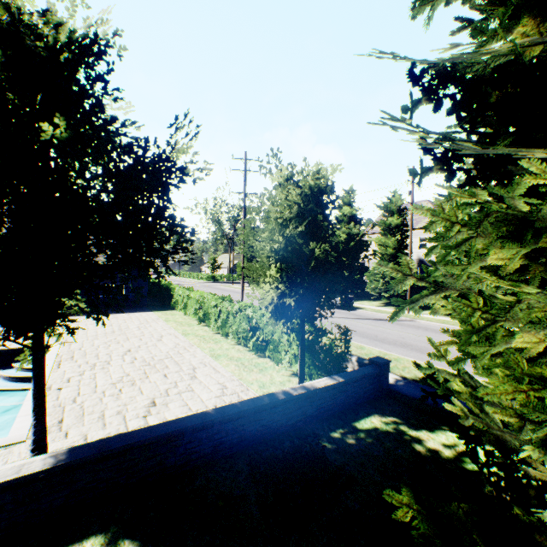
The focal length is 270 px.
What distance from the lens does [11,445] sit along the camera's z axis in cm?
515

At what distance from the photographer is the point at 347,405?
22.5ft

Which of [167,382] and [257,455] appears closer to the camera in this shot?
[257,455]

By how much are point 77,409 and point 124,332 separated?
8.20 metres

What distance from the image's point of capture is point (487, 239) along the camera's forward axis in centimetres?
218

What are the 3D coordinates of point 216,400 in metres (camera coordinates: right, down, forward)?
(-1.48, 3.30, 7.11)

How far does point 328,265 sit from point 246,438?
4.17 m

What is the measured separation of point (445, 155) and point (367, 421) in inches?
230

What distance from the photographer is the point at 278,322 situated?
7.02 metres

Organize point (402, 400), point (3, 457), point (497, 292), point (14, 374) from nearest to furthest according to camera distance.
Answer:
1. point (497, 292)
2. point (3, 457)
3. point (402, 400)
4. point (14, 374)

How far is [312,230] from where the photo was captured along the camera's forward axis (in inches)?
262

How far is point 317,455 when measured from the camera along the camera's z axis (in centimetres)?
507

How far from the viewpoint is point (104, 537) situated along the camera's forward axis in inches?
137

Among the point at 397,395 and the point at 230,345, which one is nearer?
the point at 397,395

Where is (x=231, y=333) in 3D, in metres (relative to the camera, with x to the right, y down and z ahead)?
(-1.93, 2.75, 12.47)

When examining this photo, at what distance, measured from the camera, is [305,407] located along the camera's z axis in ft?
20.0

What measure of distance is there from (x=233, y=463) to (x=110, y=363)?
22.5ft

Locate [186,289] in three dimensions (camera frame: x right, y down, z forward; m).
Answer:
(-6.48, 1.18, 20.42)

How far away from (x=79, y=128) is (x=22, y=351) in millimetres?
12095

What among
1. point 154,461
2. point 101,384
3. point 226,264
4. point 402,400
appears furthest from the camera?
point 226,264

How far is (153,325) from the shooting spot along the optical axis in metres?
15.9

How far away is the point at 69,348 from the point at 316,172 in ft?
38.7

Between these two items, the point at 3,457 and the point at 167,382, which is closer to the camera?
the point at 3,457
